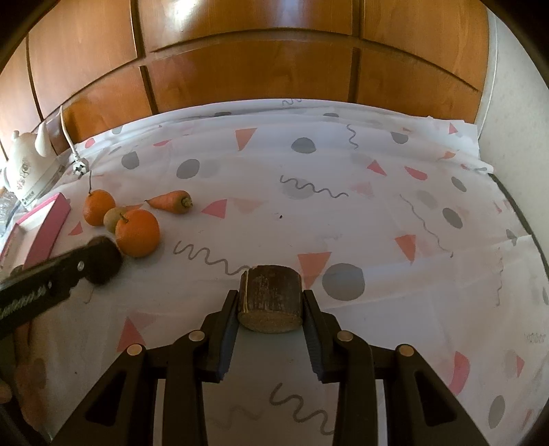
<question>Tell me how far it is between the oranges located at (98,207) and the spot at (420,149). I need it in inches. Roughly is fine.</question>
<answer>16 in or so.</answer>
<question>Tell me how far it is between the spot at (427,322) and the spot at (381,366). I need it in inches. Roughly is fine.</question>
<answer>3 in or so.</answer>
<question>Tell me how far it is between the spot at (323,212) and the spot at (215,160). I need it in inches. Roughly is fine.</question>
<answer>5 in or so.</answer>
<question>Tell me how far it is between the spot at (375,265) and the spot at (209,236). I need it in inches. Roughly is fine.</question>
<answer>5 in or so.</answer>
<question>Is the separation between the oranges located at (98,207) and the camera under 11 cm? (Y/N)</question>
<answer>N</answer>
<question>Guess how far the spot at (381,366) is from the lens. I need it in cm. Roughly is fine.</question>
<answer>Estimated at 6 cm.</answer>
